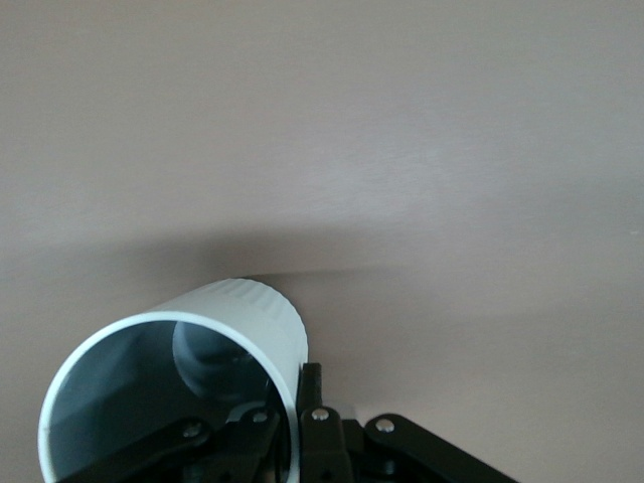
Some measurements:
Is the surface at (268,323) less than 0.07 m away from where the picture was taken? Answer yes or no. no
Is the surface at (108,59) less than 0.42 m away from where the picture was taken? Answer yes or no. yes
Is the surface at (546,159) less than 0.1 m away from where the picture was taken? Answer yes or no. no
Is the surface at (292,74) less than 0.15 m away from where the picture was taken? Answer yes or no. no
